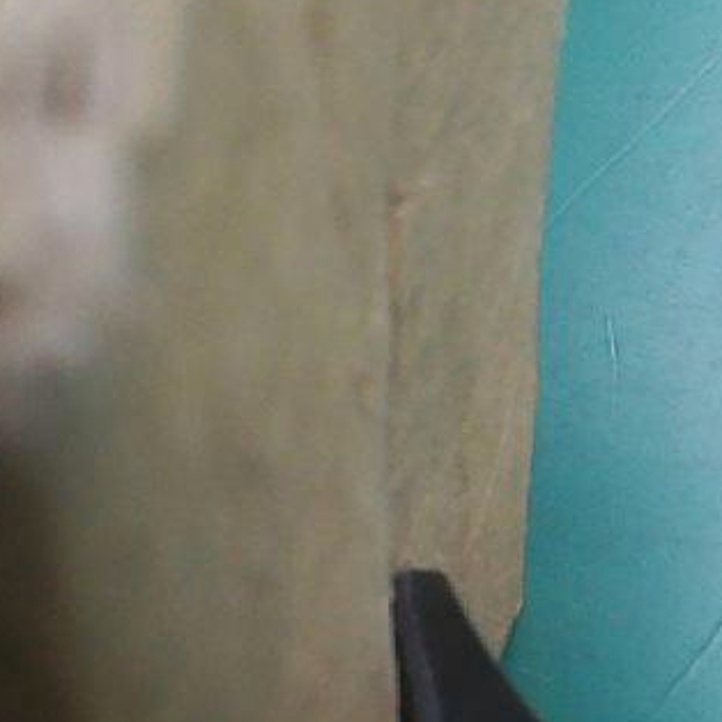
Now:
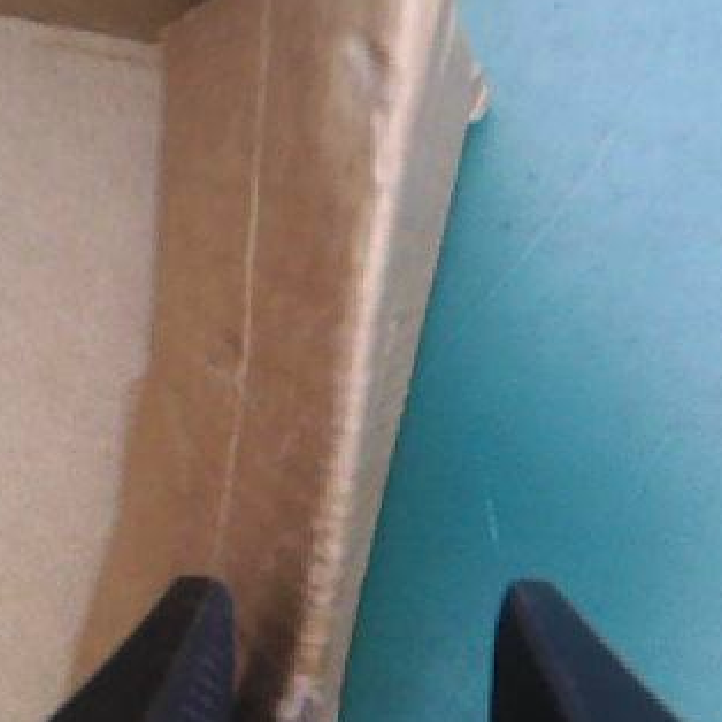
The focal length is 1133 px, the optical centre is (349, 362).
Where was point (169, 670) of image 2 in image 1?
on the gripper
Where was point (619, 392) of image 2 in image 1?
out of view
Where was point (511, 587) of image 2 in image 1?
on the gripper
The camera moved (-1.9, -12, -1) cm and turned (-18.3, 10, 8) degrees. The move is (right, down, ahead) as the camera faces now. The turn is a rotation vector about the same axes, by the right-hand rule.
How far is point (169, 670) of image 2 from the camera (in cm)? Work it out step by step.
In image 1: it moves with the camera, so can't triangulate
Depth ≈ 9.6 cm
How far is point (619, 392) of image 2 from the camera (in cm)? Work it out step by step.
In image 1: out of view, so can't triangulate
Depth ≈ 21.1 cm
